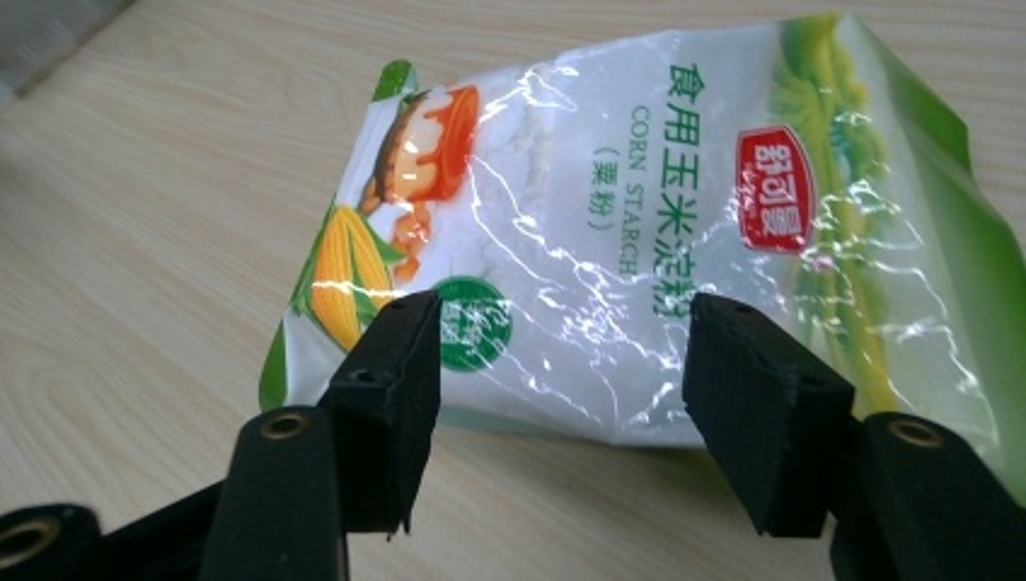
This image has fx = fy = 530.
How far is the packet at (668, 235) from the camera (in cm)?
14.7
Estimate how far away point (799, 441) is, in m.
0.069
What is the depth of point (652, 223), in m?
0.139
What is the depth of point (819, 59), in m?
0.144
